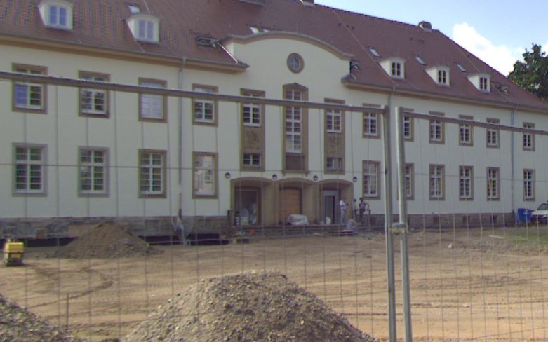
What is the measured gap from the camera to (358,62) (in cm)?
4855

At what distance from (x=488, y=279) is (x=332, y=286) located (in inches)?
171

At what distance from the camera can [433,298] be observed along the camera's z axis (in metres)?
14.6

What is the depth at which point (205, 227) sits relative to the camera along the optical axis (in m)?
40.9

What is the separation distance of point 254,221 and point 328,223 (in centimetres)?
450

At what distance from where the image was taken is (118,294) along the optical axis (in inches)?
674

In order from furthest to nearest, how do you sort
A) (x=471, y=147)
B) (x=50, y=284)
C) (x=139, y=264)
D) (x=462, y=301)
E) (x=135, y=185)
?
(x=471, y=147)
(x=135, y=185)
(x=139, y=264)
(x=50, y=284)
(x=462, y=301)

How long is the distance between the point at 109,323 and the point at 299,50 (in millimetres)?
33373

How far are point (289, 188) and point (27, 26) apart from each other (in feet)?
54.2

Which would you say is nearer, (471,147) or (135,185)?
(135,185)

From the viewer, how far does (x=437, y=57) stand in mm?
54820

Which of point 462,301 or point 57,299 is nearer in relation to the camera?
point 462,301

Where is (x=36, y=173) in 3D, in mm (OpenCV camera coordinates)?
(-11274, 150, 37033)

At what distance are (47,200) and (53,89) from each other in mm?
5339

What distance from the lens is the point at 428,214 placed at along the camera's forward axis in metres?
48.7

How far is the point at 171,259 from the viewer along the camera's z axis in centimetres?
2690

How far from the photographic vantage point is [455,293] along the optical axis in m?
15.5

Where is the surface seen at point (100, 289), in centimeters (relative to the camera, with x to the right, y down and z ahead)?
(-414, 281, 1824)

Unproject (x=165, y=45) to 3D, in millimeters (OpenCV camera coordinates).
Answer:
(-5784, -6660, 40788)

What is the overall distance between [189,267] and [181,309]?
53.8 ft

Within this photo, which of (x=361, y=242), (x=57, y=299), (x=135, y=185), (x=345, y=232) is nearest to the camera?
(x=57, y=299)

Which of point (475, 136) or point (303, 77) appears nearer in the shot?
point (303, 77)

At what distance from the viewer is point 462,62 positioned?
56104mm
